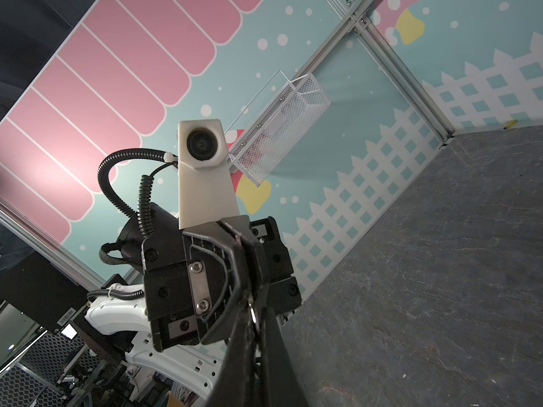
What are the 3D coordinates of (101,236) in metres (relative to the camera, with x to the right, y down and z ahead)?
(-0.501, 0.092, 0.644)

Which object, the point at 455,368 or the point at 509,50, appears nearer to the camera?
the point at 455,368

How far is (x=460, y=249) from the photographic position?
436 millimetres

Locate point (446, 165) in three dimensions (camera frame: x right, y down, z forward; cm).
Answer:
(43.9, -9.1, 60.4)

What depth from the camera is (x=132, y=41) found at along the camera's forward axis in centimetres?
57.1

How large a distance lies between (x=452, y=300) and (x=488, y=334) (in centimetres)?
6.3

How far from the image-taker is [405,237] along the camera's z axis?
551mm

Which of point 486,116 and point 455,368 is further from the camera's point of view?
point 486,116

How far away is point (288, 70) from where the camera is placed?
63.8cm

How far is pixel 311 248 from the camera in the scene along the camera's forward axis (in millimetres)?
737

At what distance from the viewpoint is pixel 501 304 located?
343 mm

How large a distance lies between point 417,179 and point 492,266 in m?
0.32

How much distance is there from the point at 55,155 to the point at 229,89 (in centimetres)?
51.3

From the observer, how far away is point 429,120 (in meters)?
0.70

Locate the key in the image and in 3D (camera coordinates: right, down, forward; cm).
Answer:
(254, 313), at (-0.7, 4.0, 9.0)

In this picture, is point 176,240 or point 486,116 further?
point 486,116

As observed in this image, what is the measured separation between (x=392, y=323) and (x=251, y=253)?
1.501 ft

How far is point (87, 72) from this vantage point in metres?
0.57
